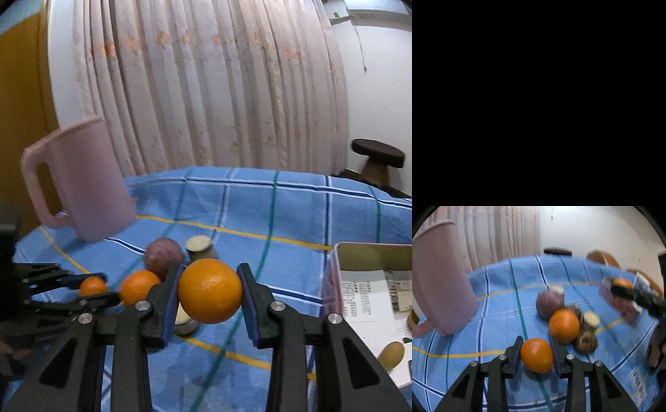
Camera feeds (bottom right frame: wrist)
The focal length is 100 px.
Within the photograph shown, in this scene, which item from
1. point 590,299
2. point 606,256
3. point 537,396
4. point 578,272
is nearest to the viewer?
point 537,396

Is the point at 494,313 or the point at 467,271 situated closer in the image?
the point at 494,313

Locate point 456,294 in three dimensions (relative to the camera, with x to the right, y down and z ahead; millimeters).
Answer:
(-144, -35, 128)

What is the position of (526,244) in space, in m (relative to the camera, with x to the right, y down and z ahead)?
(-0.192, -1.328, 1.480)

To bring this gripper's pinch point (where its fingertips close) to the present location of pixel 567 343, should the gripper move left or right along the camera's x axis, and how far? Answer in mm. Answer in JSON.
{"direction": "right", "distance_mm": 46}

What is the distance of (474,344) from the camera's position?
0.129 metres

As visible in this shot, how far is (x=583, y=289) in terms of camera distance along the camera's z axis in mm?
247

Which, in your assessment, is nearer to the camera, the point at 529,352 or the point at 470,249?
the point at 529,352

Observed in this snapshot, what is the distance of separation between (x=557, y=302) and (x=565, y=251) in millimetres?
2070

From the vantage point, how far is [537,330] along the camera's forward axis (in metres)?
0.155

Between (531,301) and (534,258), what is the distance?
150 mm

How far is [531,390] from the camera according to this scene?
9.0cm

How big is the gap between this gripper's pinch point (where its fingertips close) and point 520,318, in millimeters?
55

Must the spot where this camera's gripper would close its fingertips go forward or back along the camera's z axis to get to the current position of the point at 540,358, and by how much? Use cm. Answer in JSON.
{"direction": "back", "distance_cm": 4.7}

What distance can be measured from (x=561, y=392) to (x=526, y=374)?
0.168ft

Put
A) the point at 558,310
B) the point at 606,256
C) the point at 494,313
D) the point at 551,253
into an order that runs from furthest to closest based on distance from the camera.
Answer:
1. the point at 551,253
2. the point at 606,256
3. the point at 494,313
4. the point at 558,310

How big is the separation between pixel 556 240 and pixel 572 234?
436 mm

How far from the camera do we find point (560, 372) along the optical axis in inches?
2.56

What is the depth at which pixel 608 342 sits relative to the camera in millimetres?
134

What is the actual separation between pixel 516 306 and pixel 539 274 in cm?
11.9

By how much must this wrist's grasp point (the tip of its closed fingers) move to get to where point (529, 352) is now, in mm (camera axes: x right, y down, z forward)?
(-6, 2, -43)

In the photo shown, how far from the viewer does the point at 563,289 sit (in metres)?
0.192

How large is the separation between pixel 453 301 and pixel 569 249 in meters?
2.578

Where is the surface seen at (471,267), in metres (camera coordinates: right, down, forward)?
(-0.605, -0.443, 0.679)

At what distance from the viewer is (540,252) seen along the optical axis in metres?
2.135

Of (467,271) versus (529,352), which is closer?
(529,352)

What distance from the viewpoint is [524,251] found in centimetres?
147.7
